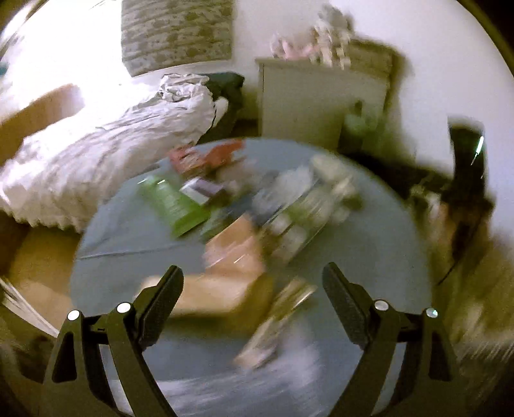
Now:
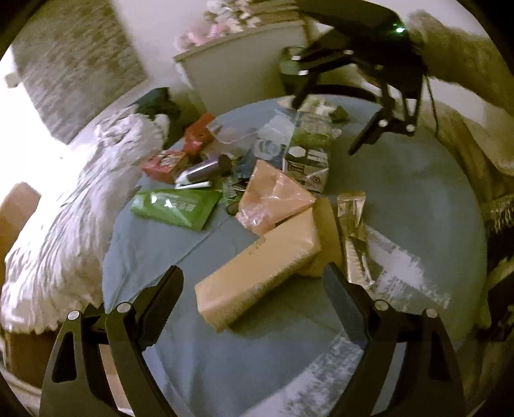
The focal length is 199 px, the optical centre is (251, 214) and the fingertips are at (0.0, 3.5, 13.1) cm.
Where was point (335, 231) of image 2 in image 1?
[262, 306]
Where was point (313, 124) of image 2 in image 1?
[317, 201]
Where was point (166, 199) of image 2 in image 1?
[168, 194]
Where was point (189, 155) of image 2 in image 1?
[208, 165]
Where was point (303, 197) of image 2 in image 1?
[256, 266]
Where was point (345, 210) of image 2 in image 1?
[288, 294]
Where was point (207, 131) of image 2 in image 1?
[229, 158]
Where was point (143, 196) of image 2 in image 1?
[155, 178]
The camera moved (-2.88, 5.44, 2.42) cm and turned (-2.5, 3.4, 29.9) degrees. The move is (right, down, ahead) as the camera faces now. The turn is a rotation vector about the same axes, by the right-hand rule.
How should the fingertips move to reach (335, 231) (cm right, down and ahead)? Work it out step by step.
Same point in image 1: (262, 306)
Lens distortion: too large to triangulate
Depth by eye ≈ 15.1 cm
Right of the camera ≈ 6.8 cm
Down from the camera ≈ 1.4 cm
From the fingertips = (right, down, depth) − fingertips = (6.8, 1.4, 15.1) − (0.0, 3.5, 13.1) = (6.8, -2.1, 2.0) cm
Between the fingers? no
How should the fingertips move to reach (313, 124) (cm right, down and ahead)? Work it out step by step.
Same point in image 1: (317, 201)
Lens distortion: too large to triangulate
Depth by eye ≈ 22.2 cm
Right of the camera ≈ 7.7 cm
Down from the camera ≈ -11.3 cm
From the fingertips = (right, down, depth) − fingertips = (7.7, -11.3, 22.2) − (0.0, 3.5, 13.1) = (7.7, -14.8, 9.1) cm
Between the fingers? no
